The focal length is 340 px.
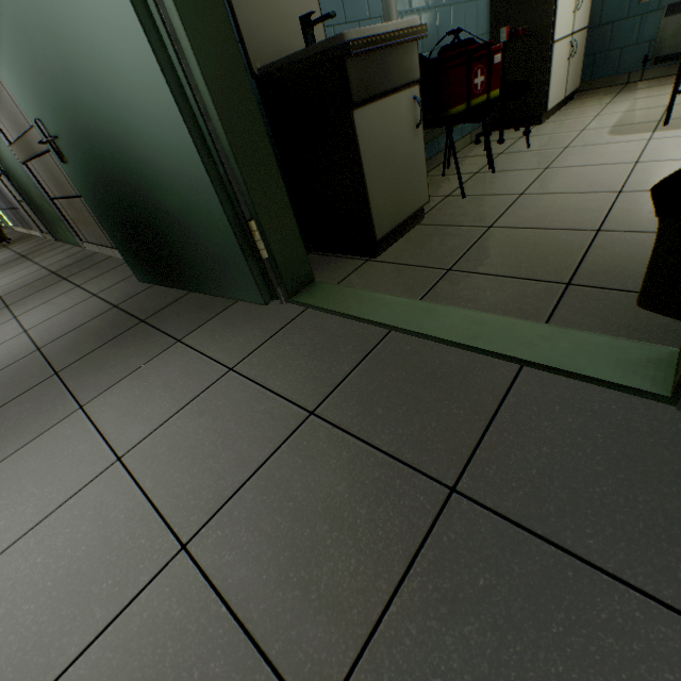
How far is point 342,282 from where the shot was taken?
1833 mm

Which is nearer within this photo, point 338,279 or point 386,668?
point 386,668

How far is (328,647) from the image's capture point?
659 mm

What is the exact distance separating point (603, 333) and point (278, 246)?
1338 millimetres

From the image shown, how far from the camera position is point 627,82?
156 inches

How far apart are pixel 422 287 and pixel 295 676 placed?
138 centimetres

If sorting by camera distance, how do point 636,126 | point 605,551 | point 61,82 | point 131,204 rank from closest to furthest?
point 605,551 < point 61,82 < point 131,204 < point 636,126

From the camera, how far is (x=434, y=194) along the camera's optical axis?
102 inches

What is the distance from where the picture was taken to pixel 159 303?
2236 millimetres

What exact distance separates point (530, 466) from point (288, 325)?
1.13 meters

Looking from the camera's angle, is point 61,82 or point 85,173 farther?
point 85,173

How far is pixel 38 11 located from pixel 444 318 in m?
2.01

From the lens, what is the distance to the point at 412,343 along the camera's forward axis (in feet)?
4.27

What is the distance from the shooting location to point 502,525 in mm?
748

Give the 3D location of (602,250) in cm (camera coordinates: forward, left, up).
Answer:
(147, -113, 39)

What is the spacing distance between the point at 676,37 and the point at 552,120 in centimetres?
154

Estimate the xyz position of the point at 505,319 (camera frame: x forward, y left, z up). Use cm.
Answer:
(123, -60, 7)

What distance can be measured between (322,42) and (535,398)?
159 centimetres

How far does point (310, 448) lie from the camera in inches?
40.8

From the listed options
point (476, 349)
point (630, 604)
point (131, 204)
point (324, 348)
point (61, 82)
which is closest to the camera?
point (630, 604)

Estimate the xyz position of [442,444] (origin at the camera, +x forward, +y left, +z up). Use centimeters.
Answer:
(94, -28, -29)

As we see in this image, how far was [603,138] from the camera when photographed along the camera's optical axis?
8.61 feet

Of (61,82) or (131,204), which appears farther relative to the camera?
(131,204)
